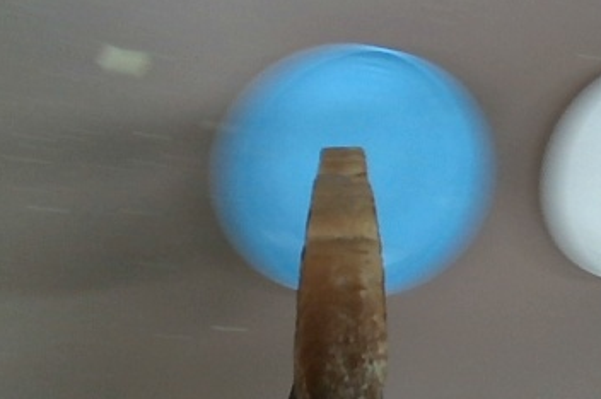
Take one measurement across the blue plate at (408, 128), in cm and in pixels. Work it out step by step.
Real size ≈ 22.5 cm
Edges: (212, 160), (491, 174)
Apparent size = √((491 − 212)² + (174 − 160)²) = 279 px
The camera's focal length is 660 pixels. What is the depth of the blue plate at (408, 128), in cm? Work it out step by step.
Depth = focal length × real size ÷ apparent size = 660 × 22.5 ÷ 279 = 53.2 cm
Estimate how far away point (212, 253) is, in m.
0.517
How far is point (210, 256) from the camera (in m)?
0.518
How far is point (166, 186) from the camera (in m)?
0.496
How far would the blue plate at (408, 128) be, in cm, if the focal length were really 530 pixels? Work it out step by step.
Depth = focal length × real size ÷ apparent size = 530 × 22.5 ÷ 279 = 42.7 cm
